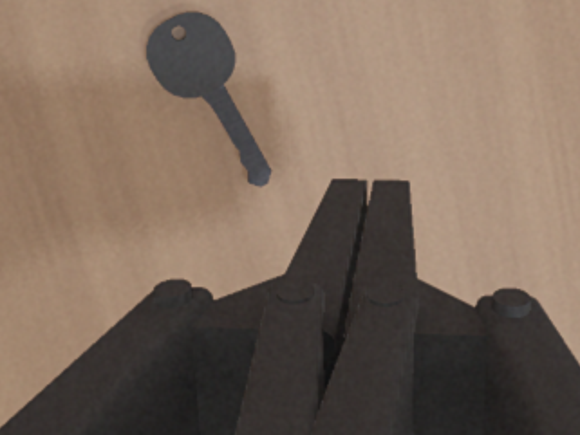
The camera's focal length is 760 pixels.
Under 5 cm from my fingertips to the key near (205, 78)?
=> no
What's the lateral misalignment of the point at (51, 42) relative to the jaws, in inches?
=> 3.7 in to the left
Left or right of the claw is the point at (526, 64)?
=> right
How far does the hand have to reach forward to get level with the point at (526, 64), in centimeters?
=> 11.6 cm
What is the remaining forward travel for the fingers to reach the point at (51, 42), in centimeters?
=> 7.6 cm
